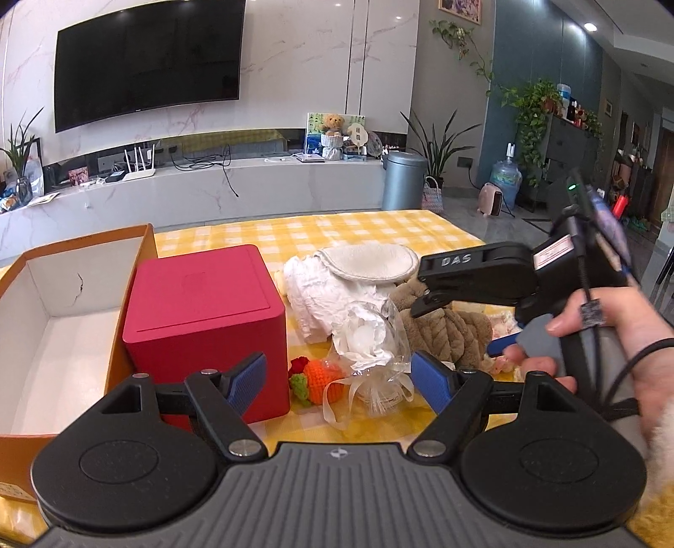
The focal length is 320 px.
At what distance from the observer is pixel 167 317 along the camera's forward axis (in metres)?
0.19

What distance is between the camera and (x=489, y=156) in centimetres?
231.7

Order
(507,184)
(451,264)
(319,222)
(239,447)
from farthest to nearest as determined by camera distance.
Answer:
(507,184), (319,222), (451,264), (239,447)

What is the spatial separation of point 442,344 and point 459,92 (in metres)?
2.38

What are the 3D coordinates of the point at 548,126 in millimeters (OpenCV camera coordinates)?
(1817, -1353, 2032)

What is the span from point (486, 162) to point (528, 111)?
0.65m

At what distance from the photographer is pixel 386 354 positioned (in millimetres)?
204

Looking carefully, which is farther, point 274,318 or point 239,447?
point 274,318

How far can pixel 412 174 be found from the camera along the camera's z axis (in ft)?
5.44

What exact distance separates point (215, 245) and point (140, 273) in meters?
0.29

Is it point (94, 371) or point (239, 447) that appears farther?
point (94, 371)

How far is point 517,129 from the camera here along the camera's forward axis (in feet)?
7.39

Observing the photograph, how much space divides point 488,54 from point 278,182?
197.3 cm

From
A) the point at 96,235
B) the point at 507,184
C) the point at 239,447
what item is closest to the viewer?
the point at 239,447

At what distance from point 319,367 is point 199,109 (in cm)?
178.1

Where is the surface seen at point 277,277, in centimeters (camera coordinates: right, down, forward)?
(-8.4, -0.8, 43.8)

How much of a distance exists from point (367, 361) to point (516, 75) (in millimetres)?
2935

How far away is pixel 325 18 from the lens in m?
1.39

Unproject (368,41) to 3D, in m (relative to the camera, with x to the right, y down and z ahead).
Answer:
(0.191, -1.511, 1.548)

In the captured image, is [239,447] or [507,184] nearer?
[239,447]

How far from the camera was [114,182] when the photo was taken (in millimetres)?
1311

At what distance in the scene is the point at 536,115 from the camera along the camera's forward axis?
2.03 m

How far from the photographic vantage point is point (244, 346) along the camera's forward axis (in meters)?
0.20
